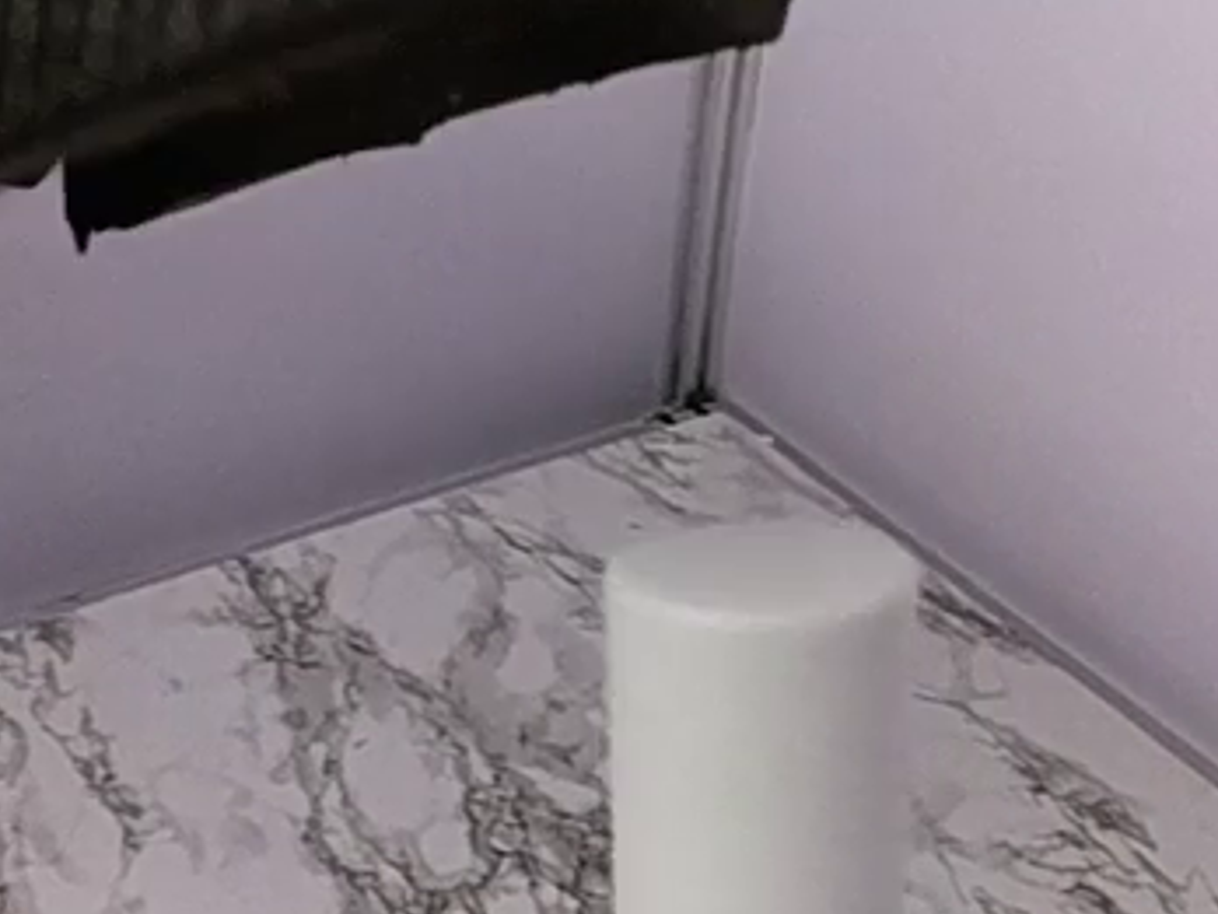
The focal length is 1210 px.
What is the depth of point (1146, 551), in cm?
63.4
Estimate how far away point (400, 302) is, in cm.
72.1
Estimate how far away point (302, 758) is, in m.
0.542
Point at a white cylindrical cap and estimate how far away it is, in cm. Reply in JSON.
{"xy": [757, 639], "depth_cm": 5.6}
